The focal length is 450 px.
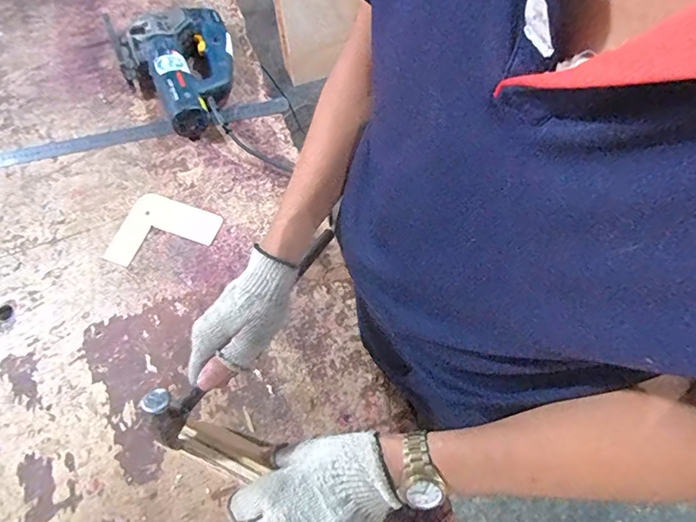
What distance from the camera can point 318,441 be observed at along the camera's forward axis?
0.389 m

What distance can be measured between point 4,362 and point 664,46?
0.747 m

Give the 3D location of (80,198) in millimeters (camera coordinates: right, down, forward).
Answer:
(-419, -97, 684)

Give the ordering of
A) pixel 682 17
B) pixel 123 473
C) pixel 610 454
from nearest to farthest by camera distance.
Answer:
1. pixel 682 17
2. pixel 610 454
3. pixel 123 473

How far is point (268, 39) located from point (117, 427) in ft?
5.346

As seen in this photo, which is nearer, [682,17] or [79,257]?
[682,17]

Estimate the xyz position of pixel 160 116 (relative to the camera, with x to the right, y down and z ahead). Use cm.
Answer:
(-31.7, -24.3, 74.1)

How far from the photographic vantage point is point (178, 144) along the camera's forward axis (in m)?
0.723

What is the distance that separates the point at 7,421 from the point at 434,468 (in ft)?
1.795

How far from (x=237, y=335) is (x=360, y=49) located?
0.284 metres

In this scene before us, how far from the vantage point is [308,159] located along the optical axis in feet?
1.415

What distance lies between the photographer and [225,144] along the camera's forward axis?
0.720 m

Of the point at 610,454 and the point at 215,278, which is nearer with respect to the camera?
the point at 610,454

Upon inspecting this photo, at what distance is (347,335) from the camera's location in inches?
24.09

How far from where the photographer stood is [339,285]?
0.638 m

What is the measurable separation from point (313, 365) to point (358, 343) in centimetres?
6.6

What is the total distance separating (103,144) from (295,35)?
930 millimetres

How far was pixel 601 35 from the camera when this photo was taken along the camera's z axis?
17.5cm

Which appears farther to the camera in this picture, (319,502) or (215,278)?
(215,278)

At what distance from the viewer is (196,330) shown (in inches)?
16.16

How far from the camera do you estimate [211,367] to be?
398 millimetres

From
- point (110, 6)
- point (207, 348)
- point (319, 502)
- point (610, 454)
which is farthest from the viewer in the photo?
point (110, 6)

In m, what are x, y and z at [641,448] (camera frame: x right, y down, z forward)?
(0.196, 0.126, 0.309)
